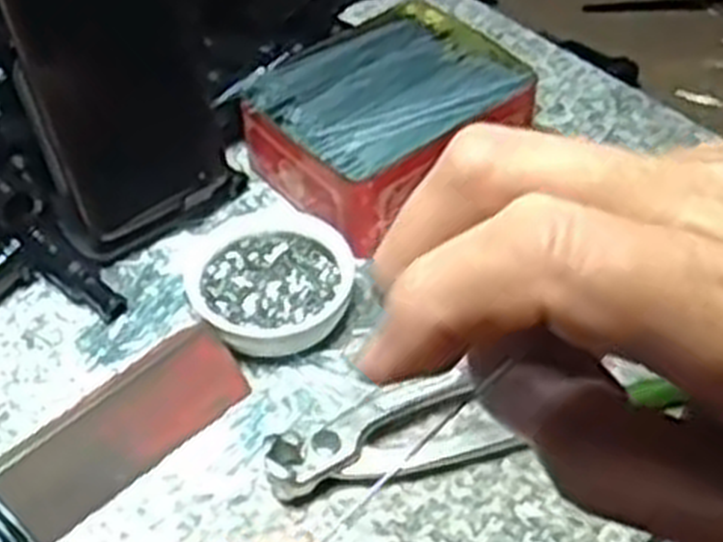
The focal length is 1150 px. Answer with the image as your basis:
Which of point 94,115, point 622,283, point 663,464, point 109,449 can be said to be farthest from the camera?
point 94,115

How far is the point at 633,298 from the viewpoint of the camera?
0.588 ft

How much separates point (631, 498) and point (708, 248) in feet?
0.168

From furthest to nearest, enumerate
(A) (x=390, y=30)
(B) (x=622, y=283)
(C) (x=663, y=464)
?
(A) (x=390, y=30) → (C) (x=663, y=464) → (B) (x=622, y=283)

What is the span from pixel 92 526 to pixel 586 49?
1.348 ft

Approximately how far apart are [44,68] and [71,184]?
0.179 feet

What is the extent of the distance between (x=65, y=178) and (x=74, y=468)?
0.470ft

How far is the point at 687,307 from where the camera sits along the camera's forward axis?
180 mm

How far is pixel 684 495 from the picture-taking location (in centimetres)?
20.6

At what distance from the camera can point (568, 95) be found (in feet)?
2.070

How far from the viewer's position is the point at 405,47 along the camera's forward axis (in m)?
0.605

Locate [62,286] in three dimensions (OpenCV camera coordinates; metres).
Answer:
(-0.143, 0.007, 0.544)

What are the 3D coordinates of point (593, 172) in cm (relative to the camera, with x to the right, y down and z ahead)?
(3.8, -1.6, 19.3)

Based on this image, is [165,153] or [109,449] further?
[165,153]

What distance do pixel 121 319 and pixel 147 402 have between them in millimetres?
62

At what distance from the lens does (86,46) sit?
52.3 centimetres

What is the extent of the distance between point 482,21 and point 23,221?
307mm

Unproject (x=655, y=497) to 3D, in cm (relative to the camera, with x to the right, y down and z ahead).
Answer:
(5.2, 4.0, 20.8)

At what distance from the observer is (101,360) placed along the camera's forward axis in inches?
19.93

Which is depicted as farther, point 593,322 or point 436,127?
point 436,127

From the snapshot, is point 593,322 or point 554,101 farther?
point 554,101

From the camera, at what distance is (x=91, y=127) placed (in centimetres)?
52.8

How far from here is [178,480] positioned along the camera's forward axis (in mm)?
464
